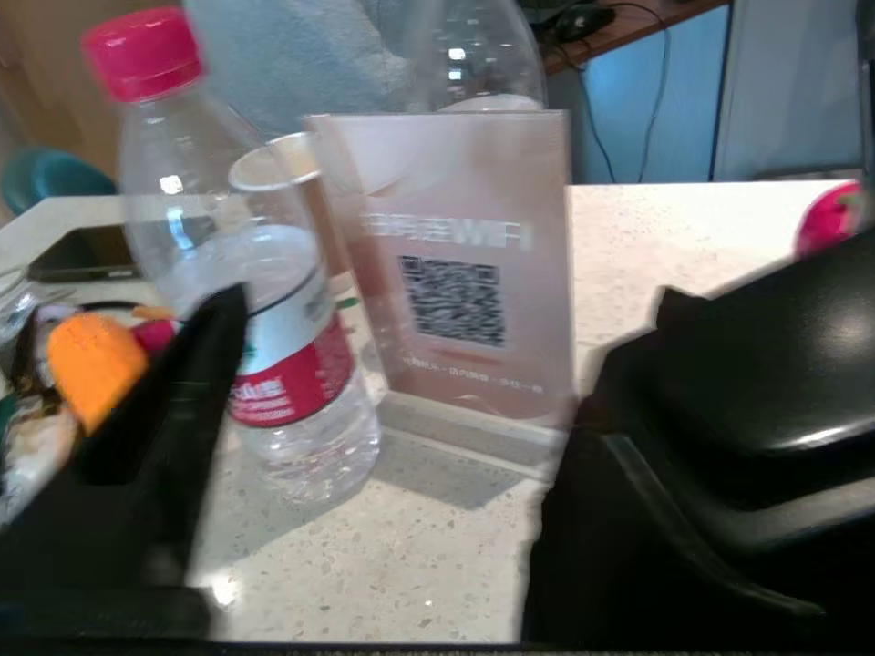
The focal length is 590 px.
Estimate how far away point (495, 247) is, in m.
0.222
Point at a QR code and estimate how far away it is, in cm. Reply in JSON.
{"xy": [453, 288], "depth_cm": 24.6}
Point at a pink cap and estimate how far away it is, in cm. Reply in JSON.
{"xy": [141, 46], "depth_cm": 16.7}
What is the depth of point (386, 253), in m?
0.252
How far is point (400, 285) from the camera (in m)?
0.260
